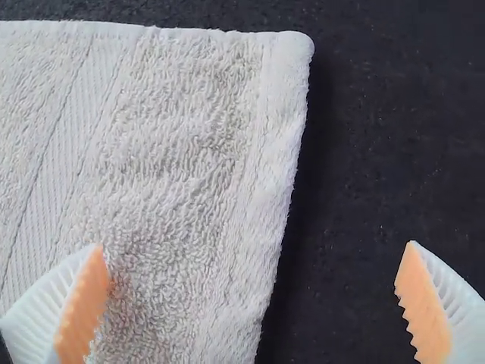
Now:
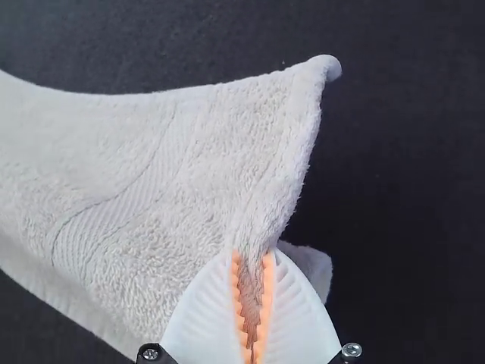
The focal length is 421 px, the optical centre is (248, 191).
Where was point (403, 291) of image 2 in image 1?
out of view
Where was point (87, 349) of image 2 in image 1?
out of view
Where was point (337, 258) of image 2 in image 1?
out of view
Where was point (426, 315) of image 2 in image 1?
out of view
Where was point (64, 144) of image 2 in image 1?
out of view
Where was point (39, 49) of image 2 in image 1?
out of view
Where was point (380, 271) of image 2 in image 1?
out of view
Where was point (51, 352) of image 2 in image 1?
out of view
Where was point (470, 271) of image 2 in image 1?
out of view
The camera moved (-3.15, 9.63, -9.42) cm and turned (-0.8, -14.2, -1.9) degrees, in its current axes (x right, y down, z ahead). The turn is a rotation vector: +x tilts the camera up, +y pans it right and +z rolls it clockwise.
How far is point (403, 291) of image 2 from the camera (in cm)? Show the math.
Same point in image 1: out of view, so can't triangulate
Estimated depth ≈ 17.3 cm
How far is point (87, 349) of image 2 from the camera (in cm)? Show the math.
Same point in image 1: out of view, so can't triangulate
Estimated depth ≈ 20.2 cm
